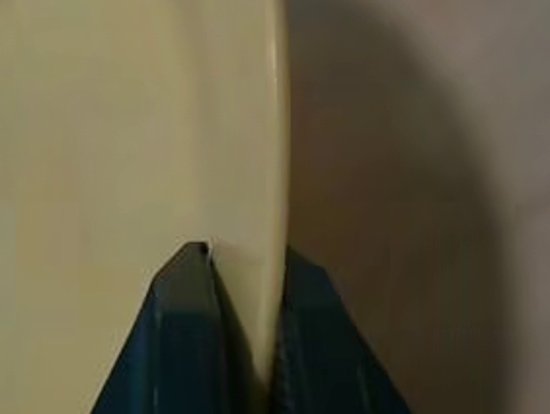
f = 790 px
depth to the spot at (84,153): 6 inches.
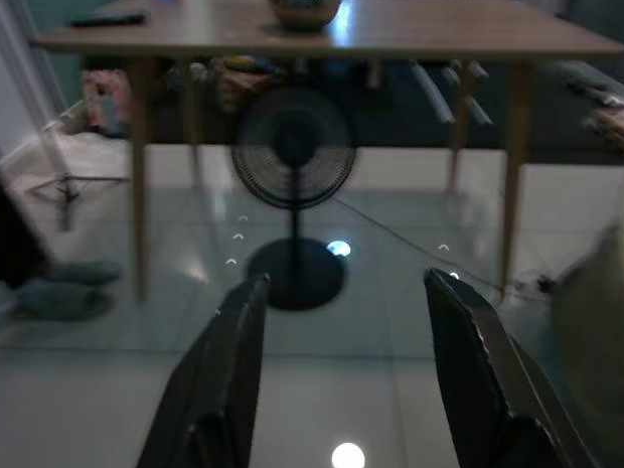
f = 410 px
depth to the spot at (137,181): 39 inches.
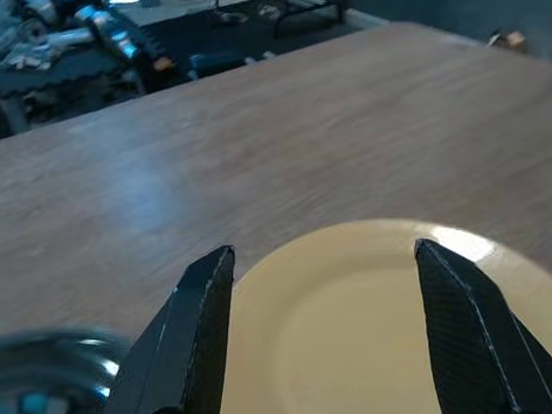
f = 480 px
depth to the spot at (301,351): 10 inches.
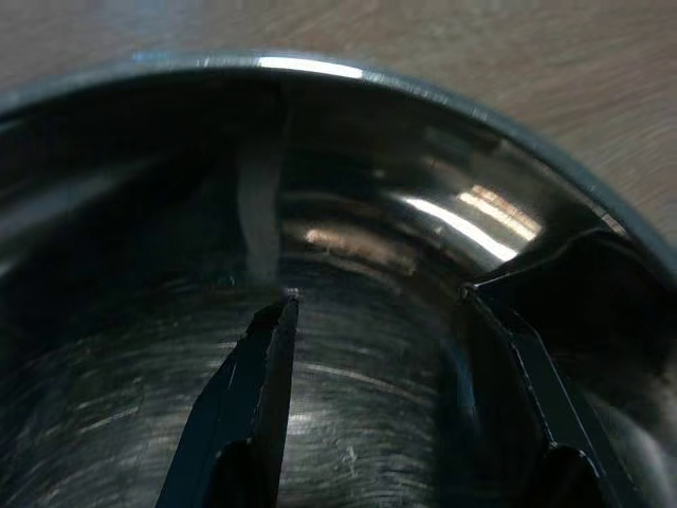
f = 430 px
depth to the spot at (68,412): 4 inches.
